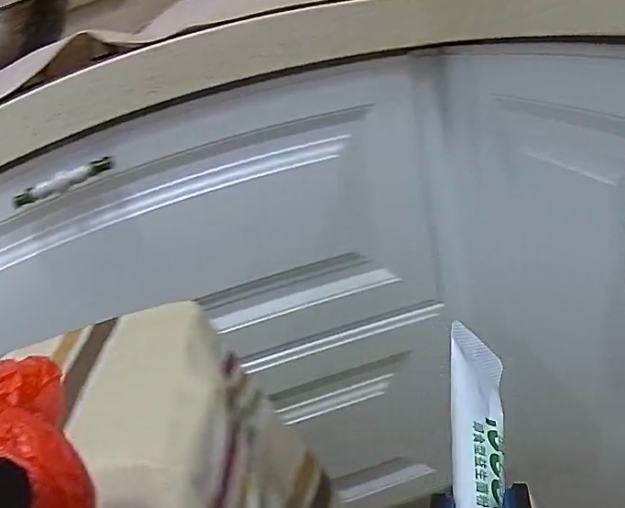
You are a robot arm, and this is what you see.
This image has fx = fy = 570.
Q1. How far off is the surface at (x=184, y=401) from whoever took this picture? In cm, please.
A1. Close to 32 centimeters.

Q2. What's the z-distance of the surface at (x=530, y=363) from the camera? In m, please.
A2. Close to 0.55 meters.

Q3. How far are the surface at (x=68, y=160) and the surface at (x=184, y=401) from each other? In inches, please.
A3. Around 14 inches.

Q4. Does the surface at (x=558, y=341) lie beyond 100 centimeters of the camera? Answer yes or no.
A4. no

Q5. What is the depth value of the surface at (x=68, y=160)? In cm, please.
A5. Close to 56 centimeters.

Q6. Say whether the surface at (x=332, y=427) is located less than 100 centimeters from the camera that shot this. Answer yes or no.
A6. yes

